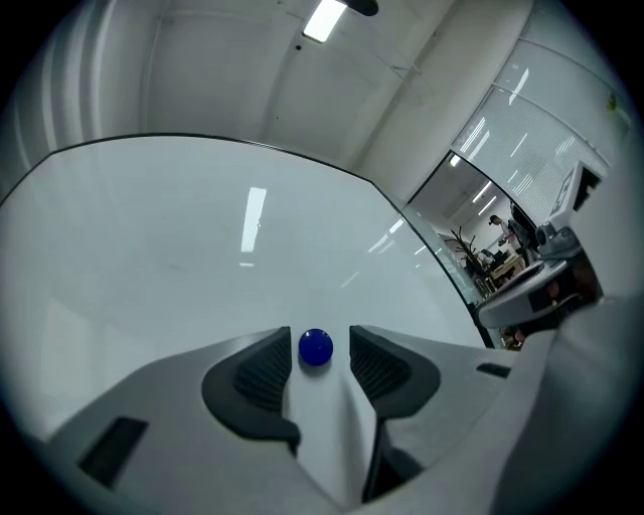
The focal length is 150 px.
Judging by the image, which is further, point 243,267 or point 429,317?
point 429,317

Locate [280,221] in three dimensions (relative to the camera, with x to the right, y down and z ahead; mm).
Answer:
(-56, -43, 196)

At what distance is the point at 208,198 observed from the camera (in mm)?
165

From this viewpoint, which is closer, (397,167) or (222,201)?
(222,201)

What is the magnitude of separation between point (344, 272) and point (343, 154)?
2596mm

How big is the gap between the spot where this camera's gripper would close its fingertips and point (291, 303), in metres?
0.044

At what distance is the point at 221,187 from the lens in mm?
188

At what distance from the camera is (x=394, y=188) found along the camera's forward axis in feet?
6.586

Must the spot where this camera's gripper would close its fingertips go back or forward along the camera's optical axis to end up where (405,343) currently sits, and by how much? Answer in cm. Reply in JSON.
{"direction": "back", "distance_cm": 4.8}

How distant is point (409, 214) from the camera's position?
1.503m

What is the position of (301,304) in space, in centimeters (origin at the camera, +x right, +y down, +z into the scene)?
(-1.9, 4.7, 13.8)

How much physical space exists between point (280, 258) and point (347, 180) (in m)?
0.398

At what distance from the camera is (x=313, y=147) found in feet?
6.447

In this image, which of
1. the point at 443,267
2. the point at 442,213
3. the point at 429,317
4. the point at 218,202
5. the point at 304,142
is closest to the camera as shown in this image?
the point at 218,202

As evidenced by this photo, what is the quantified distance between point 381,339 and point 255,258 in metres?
0.131

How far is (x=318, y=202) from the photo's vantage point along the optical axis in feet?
0.899

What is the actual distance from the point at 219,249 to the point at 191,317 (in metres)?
0.069

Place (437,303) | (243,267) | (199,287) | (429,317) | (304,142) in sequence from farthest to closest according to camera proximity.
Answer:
1. (304,142)
2. (437,303)
3. (429,317)
4. (243,267)
5. (199,287)

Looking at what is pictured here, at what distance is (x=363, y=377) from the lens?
2.93 inches

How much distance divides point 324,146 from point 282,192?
233.9 centimetres

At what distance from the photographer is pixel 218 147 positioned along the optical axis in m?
0.265

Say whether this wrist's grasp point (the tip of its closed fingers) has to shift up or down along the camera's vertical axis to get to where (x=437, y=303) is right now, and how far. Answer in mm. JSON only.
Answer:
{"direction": "down", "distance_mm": 42}

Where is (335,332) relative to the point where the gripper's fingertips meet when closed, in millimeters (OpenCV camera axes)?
(5, 21, 24)

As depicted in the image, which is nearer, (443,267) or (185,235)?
(185,235)

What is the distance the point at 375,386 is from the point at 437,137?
2.506m

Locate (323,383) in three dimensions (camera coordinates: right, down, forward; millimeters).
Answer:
(1, 104, 100)

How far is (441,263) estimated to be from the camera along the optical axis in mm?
392
